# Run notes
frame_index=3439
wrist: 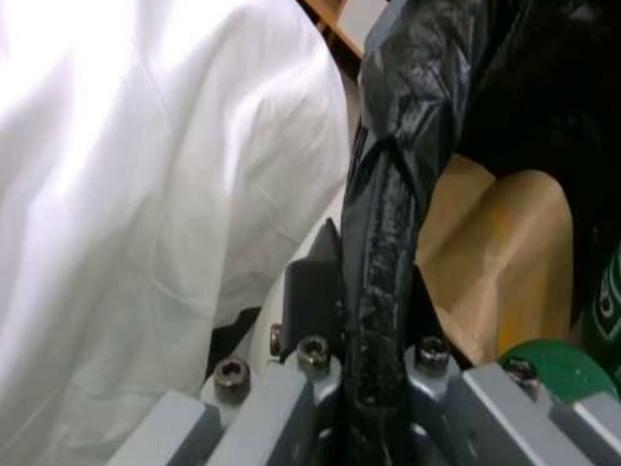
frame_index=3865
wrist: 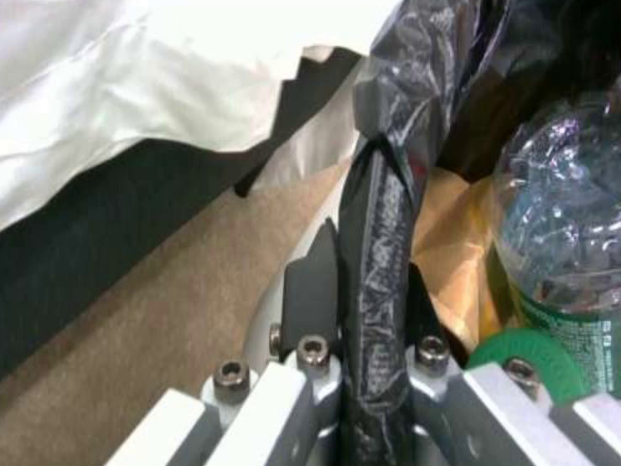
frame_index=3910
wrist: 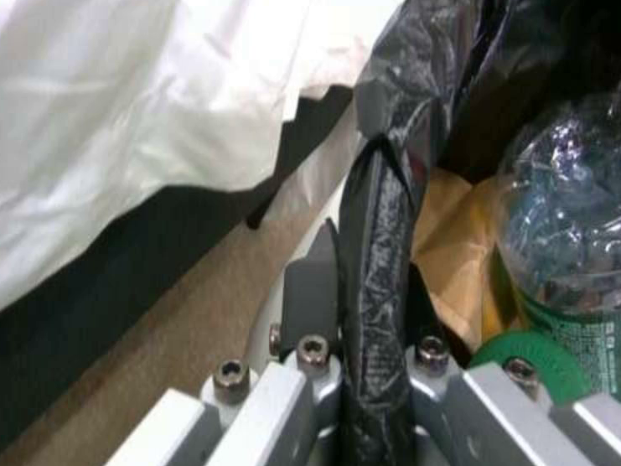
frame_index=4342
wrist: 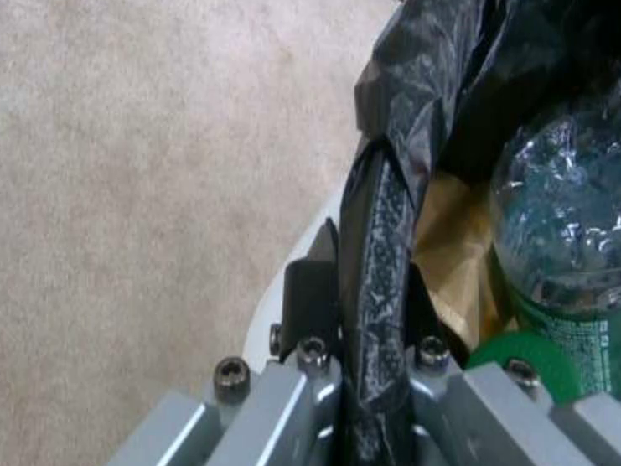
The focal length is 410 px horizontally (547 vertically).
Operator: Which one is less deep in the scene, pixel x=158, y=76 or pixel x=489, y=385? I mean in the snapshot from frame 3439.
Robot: Pixel x=489, y=385.
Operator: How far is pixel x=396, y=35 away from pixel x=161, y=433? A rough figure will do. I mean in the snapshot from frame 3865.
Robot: 3 inches.
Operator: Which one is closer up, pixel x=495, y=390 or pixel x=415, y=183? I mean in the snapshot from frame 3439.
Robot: Pixel x=495, y=390.
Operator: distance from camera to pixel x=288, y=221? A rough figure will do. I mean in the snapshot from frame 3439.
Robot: 15 inches.
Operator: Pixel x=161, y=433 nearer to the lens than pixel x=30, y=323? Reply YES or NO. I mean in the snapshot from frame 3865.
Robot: YES.
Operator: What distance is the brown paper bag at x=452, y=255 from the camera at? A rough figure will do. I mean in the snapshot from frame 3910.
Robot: 7 inches.
